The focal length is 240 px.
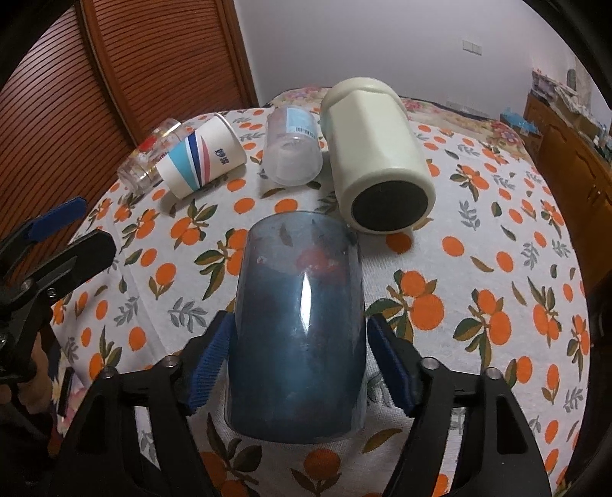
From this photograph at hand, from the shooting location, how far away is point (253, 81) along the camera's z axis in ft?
5.941

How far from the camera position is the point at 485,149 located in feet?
0.791

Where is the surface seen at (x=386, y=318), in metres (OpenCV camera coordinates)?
(0.056, 0.042, 0.140)

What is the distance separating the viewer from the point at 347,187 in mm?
138

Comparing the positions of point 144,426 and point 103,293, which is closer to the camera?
point 144,426

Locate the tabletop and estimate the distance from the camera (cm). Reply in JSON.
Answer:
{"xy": [478, 268], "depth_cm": 14.7}

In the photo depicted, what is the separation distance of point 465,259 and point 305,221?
0.140 meters

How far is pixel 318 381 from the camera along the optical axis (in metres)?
0.073

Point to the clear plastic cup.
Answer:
(293,147)

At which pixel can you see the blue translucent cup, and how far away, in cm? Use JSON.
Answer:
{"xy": [298, 337], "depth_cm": 8.1}

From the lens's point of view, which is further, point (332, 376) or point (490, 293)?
point (490, 293)

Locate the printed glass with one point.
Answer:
(151, 161)

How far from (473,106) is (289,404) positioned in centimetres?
234.2

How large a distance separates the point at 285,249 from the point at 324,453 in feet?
0.383

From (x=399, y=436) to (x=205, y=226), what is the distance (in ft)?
0.734

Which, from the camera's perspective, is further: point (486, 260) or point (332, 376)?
point (486, 260)

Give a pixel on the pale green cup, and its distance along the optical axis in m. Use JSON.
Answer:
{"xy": [377, 153], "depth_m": 0.128}

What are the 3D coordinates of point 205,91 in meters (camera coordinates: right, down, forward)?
(-0.429, -0.745, 0.826)

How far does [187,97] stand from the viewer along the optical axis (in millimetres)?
752

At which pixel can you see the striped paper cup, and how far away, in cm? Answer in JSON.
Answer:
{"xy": [201, 159], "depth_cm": 20.4}

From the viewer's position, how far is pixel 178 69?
0.642 metres

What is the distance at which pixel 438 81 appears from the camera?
4.221 feet

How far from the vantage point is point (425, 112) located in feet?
2.897
